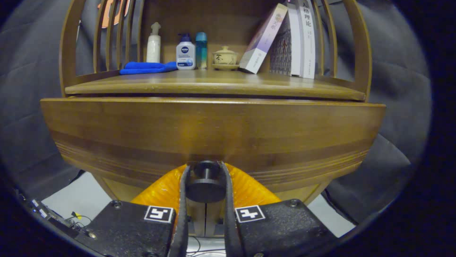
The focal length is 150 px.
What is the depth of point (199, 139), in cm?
15.2
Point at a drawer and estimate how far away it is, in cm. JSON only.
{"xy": [211, 135], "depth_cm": 15.0}
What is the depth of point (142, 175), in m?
0.168
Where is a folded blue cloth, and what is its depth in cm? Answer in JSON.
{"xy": [147, 67], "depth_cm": 36.6}
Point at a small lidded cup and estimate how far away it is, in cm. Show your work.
Location: (225, 57)
Edges: (212, 58), (237, 58)
Size in pixels = 237 − 212 = 25 px
Actual size ≈ 7.2 cm
Depth = focal length × actual size ÷ size in pixels = 150 × 7.2 ÷ 25 = 43.2 cm
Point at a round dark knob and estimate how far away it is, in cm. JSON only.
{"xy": [205, 185], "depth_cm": 10.7}
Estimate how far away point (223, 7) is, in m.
0.419
